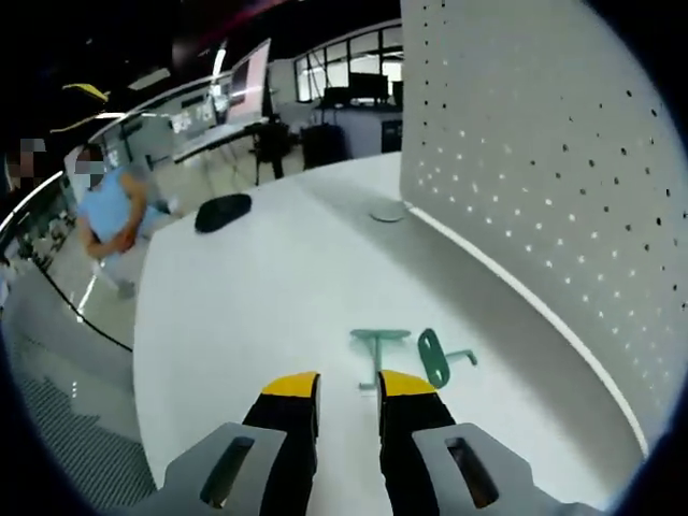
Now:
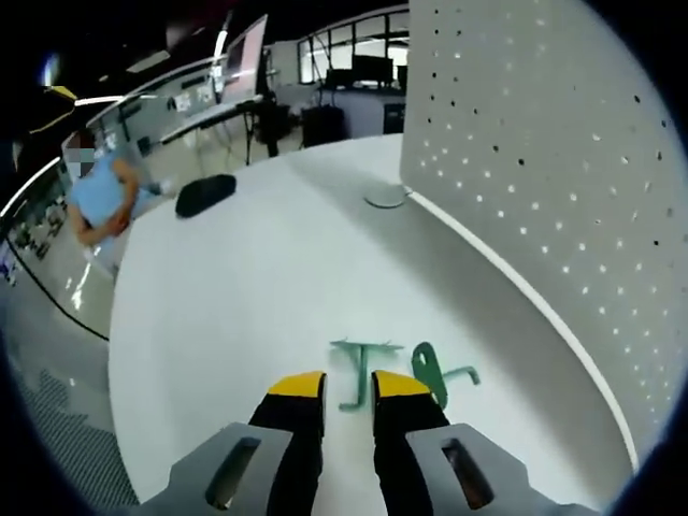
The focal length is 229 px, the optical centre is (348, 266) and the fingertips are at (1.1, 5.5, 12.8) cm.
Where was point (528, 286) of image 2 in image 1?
[526, 290]
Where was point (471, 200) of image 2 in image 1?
[465, 212]
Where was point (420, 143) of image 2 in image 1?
[417, 162]
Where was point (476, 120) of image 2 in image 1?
[468, 135]
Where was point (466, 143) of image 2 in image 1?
[457, 160]
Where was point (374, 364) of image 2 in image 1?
[386, 351]
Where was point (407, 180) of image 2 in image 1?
[407, 195]
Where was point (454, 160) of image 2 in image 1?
[447, 177]
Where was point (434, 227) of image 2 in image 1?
[434, 237]
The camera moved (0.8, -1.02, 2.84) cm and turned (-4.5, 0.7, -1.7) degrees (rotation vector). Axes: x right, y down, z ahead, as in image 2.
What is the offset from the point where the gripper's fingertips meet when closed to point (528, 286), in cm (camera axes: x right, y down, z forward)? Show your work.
In image 1: (526, 290)
Lens distortion: too large to triangulate
Estimated depth: about 16.7 cm
Right of the camera: about 17.1 cm
Down from the camera: about 1.9 cm
From the fingertips = (right, down, depth) - fingertips = (17.1, 1.9, 16.7) - (1.1, 5.5, 12.8) = (16.0, -3.6, 3.9) cm
Would the fingertips close on that exact spot? no
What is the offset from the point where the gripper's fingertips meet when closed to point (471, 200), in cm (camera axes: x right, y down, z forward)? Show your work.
In image 1: (465, 212)
Lens distortion: too large to triangulate
Estimated depth: about 18.9 cm
Right of the camera: about 11.8 cm
Down from the camera: about -6.3 cm
From the fingertips = (right, down, depth) - fingertips = (11.8, -6.3, 18.9) - (1.1, 5.5, 12.8) = (10.7, -11.8, 6.1) cm
Would the fingertips close on that exact spot? no
